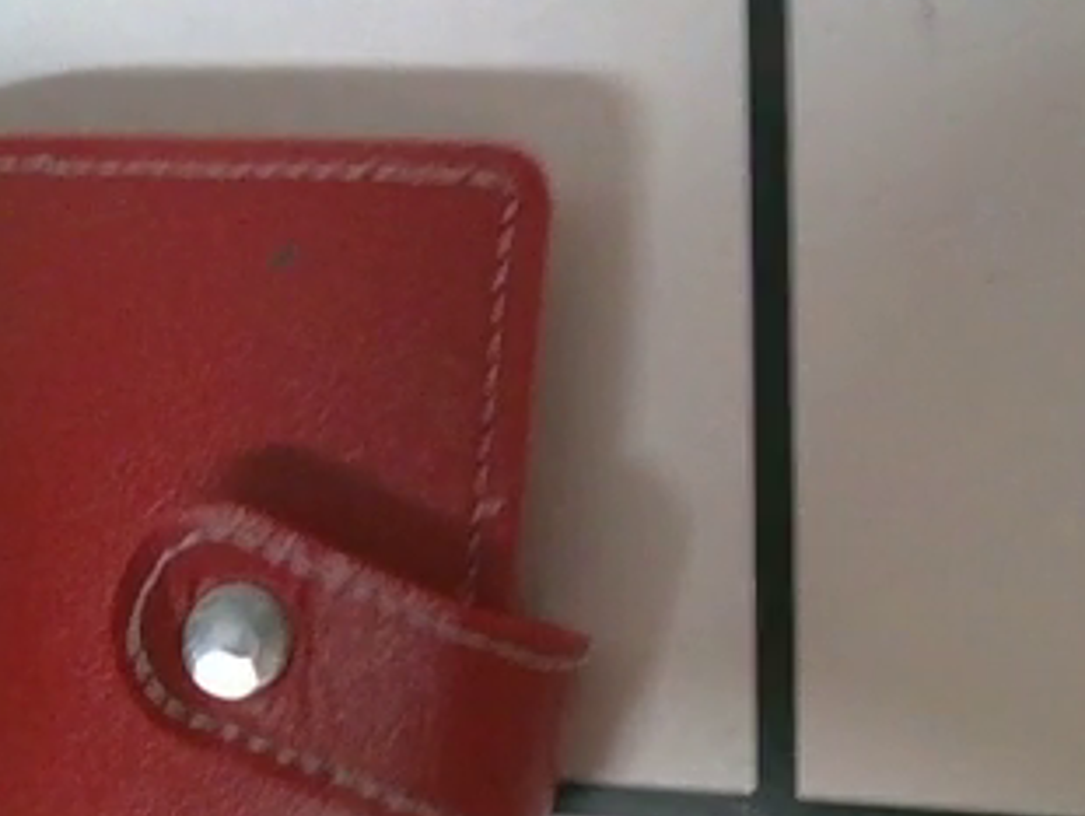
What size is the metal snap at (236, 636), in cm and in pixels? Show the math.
True size ≈ 1.1 cm
Opposite edges: (236, 583), (236, 698)
Size in pixels = 698 - 583 = 115 px
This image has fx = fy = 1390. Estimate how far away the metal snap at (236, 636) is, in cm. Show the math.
Depth = focal length × true size / size in pixels = 1390 × 1.1 / 115 = 13.3 cm
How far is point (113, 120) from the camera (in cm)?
14.8
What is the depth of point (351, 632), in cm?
12.4
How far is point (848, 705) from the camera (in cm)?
12.5
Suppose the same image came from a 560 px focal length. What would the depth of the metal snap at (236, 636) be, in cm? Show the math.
Depth = focal length × true size / size in pixels = 560 × 1.1 / 115 = 5.4 cm
